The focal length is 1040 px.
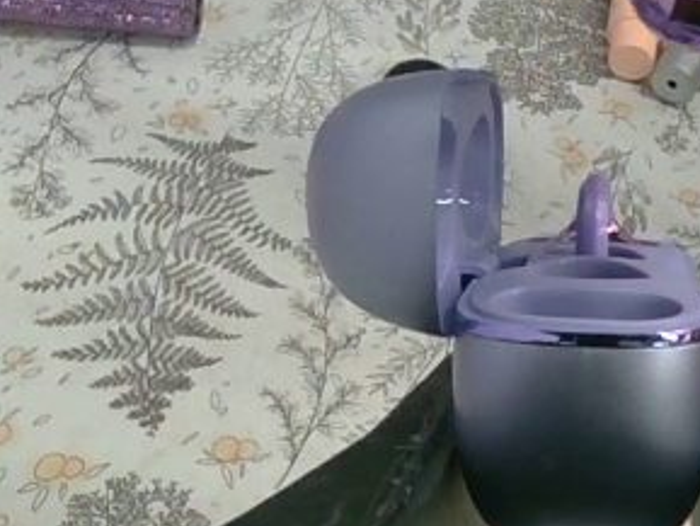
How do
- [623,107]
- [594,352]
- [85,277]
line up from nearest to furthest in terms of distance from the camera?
1. [594,352]
2. [85,277]
3. [623,107]

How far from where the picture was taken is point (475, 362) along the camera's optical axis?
0.097m

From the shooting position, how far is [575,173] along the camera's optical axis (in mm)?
505

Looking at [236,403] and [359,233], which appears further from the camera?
[236,403]

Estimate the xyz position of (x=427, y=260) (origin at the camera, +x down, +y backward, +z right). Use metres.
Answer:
(0.000, -0.100, 0.008)

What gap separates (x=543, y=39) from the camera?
568 millimetres

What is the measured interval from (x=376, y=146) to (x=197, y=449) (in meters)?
0.325

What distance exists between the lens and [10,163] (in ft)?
1.644

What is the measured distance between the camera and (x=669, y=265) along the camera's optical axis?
107mm

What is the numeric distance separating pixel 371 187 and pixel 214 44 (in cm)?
47.0

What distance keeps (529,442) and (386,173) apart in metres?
0.029

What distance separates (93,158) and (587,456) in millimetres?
437

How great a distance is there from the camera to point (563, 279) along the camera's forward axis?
100 millimetres

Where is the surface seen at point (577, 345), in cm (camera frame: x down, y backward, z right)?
(0.7, -9.2, 2.0)

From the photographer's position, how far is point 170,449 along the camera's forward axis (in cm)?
41.2

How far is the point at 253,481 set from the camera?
40.4 cm

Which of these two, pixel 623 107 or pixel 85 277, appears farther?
pixel 623 107

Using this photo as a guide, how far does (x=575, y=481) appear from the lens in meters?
0.095

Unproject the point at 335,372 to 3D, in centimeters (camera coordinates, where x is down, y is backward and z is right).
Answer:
(4.4, -43.3, -0.4)

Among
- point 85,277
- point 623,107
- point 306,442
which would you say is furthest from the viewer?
point 623,107

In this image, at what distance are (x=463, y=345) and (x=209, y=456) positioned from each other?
32.3cm
